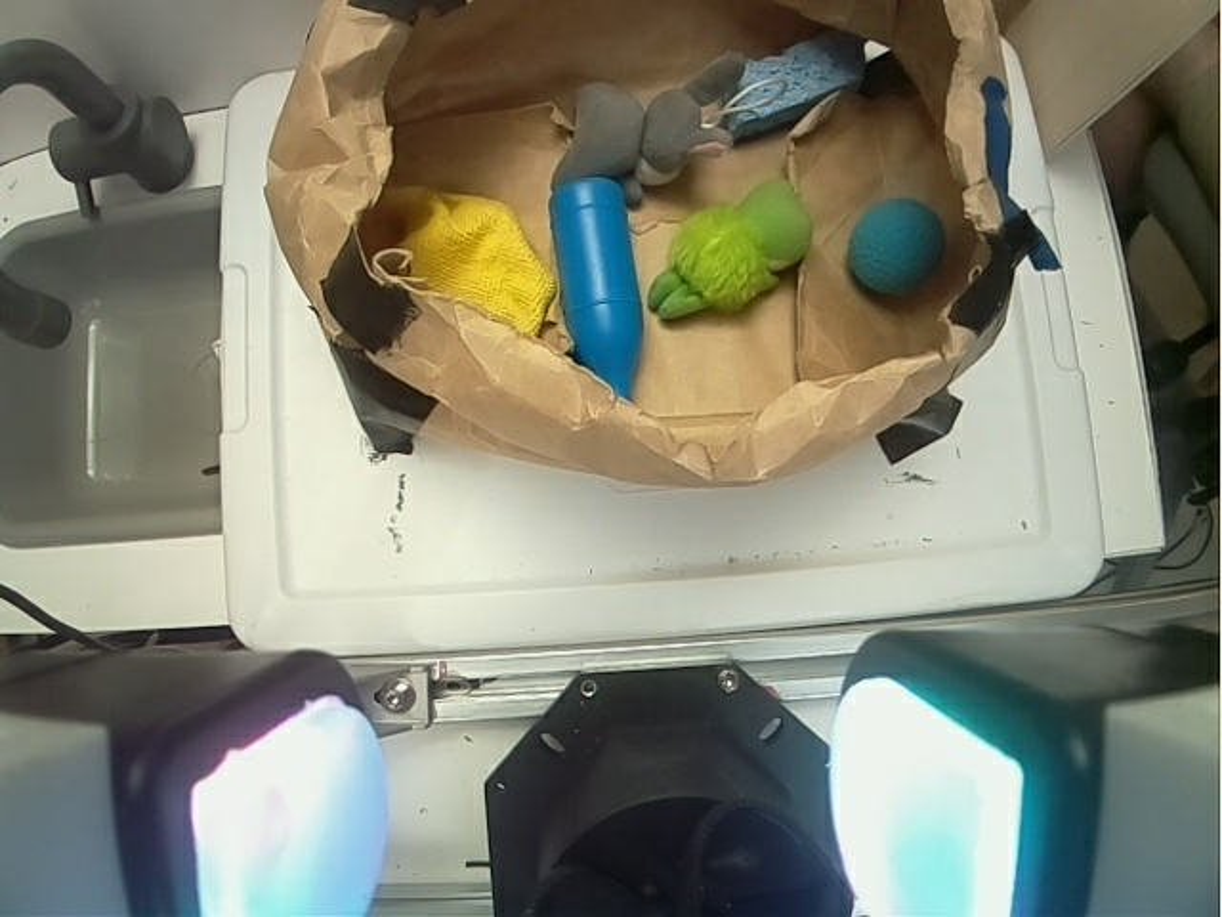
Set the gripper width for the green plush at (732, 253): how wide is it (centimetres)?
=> approximately 4.3 centimetres
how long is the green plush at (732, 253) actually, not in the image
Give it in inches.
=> approximately 2.9 inches
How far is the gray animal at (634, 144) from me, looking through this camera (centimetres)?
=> approximately 26.8 centimetres
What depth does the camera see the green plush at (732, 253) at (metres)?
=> approximately 0.258 metres
